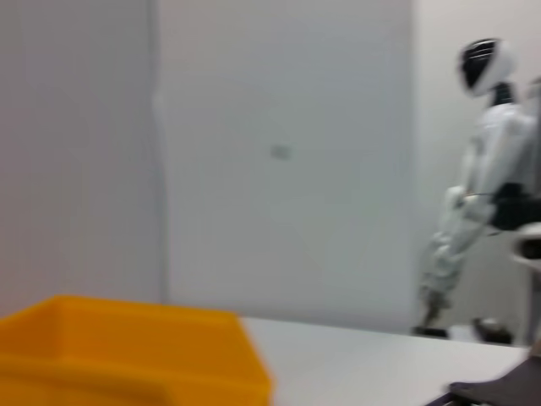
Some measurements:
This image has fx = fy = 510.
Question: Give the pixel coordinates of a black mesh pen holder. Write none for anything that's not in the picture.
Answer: none

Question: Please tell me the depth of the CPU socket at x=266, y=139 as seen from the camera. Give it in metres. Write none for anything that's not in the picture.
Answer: none

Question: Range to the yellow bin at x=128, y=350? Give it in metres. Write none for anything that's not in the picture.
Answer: 0.479

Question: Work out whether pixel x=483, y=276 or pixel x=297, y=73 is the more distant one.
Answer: pixel x=483, y=276

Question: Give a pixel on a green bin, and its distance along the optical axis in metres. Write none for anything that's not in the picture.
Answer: none

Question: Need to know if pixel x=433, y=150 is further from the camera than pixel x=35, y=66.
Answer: yes

